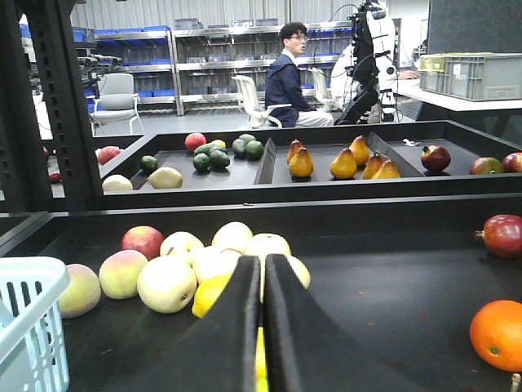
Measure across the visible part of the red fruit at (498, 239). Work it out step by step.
Physical size ≈ 7.0 cm
Edges: (498, 215), (498, 255)
Size in pixels = 255 − 215 = 40 px
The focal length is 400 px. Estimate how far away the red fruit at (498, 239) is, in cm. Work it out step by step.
Distance from the camera = focal length × physical size / size in pixels = 400 × 7.0 / 40 = 70.0 cm
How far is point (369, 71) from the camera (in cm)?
237.5
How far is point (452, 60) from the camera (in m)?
2.237
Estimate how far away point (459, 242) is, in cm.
78.1
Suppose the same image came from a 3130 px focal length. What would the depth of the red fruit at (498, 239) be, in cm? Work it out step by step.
Distance from the camera = focal length × physical size / size in pixels = 3130 × 7.0 / 40 = 547.8 cm
